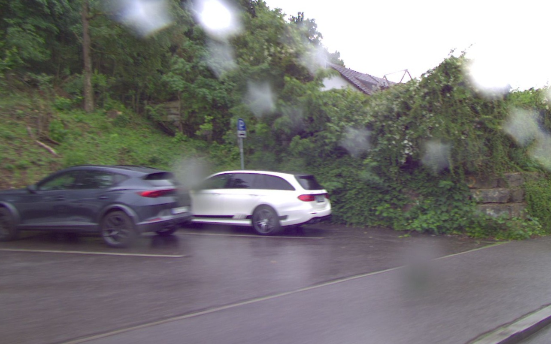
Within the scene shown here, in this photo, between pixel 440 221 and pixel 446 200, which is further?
pixel 446 200

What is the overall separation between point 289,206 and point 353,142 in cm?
330

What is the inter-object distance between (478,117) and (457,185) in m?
1.72

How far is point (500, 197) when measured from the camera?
981 cm

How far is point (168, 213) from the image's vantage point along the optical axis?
850 centimetres

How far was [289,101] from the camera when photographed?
13146mm

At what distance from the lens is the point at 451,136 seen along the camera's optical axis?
1005cm

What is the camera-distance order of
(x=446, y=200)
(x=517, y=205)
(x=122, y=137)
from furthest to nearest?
(x=122, y=137) > (x=446, y=200) > (x=517, y=205)

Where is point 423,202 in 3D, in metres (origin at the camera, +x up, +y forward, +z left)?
(-0.75, 10.58, -3.79)

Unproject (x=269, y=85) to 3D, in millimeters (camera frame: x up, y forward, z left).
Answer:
(3051, 15624, 201)

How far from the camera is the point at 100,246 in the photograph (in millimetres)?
8308

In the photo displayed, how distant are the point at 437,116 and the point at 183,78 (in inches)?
538

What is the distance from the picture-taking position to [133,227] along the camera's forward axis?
8267 millimetres

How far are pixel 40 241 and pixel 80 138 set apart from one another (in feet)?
30.1

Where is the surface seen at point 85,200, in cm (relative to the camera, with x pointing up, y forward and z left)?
(-52, 850, 360)

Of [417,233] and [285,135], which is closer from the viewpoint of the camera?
[417,233]

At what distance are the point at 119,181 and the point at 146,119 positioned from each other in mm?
14812

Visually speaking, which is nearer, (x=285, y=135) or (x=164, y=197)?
(x=164, y=197)

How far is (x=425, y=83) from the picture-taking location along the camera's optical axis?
37.7ft

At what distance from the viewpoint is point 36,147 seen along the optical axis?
15.4 metres

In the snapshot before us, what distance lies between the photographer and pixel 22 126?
1670 centimetres

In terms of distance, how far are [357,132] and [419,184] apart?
7.88 feet

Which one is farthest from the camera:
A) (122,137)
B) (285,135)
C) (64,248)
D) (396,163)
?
(122,137)
